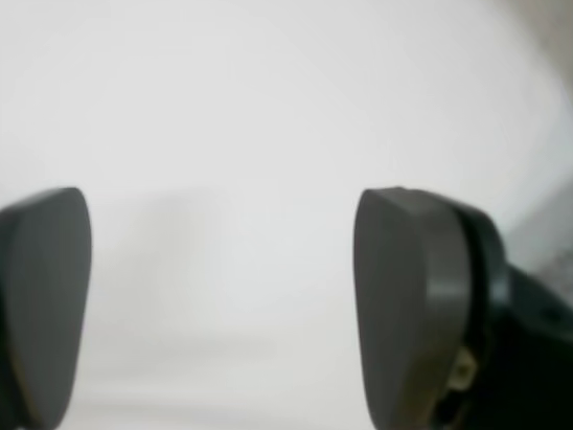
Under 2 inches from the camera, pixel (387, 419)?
no
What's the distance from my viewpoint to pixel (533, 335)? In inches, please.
2.9 inches
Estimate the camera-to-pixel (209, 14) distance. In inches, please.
7.4 inches
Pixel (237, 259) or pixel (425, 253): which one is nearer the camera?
pixel (425, 253)
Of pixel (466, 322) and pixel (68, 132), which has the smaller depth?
pixel (466, 322)
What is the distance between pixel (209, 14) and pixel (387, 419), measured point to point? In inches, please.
5.7 inches
